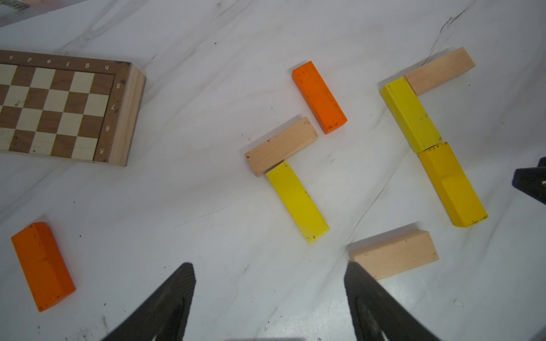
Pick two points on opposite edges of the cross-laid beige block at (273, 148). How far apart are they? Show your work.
True size ≈ 8.9 cm
Endpoints: (248, 164), (312, 125)
Apparent size = √((312 - 248)² + (164 - 125)²) = 75 px
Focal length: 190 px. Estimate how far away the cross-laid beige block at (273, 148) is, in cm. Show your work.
Distance = focal length × true size / apparent size = 190 × 8.9 / 75 = 22.5 cm
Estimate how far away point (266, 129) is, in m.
0.249
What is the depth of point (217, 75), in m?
0.265
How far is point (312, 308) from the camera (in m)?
0.213
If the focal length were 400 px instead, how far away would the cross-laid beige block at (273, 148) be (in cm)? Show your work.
Distance = focal length × true size / apparent size = 400 × 8.9 / 75 = 47.5 cm
